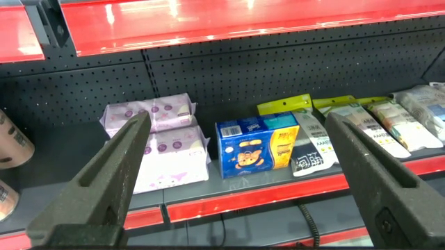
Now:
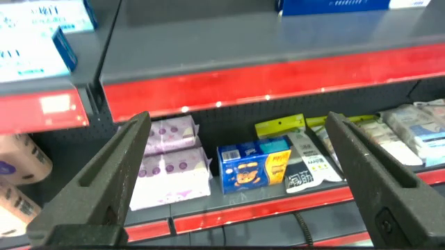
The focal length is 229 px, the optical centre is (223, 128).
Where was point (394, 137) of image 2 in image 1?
[410, 118]
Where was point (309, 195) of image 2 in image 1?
[318, 179]
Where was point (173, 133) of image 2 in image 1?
[167, 111]
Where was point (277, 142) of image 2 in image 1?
[284, 117]
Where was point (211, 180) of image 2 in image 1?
[209, 164]
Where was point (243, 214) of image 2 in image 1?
[244, 200]
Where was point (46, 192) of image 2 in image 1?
[24, 176]
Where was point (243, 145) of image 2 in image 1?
[245, 120]
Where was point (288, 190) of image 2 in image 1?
[295, 173]
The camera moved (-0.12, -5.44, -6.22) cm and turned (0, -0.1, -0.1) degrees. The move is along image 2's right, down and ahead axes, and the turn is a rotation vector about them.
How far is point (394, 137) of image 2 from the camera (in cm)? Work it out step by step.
In image 1: (410, 118)
Lens distortion: small
With the camera's turn undone = (410, 118) rotated by (0, 0.1, 0.1) degrees = (411, 118)
Disparity in y = 118 − 137 = -19 px
Pixels from centre = 118 − 128 = -10 px
Depth = (focal length × move down − pixels from centre × move ahead) ÷ disparity = (229 × (-5.44) − (-10) × (-6.22)) ÷ (-19) = (-1245.76 − 62.2) ÷ (-19) = -1307.96 ÷ (-19) = 68.8 cm
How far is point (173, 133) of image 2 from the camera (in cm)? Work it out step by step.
In image 1: (167, 111)
Lens distortion: small
With the camera's turn undone = (167, 111) rotated by (0, 0.1, 0.1) degrees = (167, 111)
Disparity in y = 111 − 133 = -22 px
Pixels from centre = 111 − 128 = -17 px
Depth = (focal length × move down − pixels from centre × move ahead) ÷ disparity = (229 × (-5.44) − (-17) × (-6.22)) ÷ (-22) = (-1245.76 − 105.74) ÷ (-22) = -1351.5 ÷ (-22) = 61.4 cm
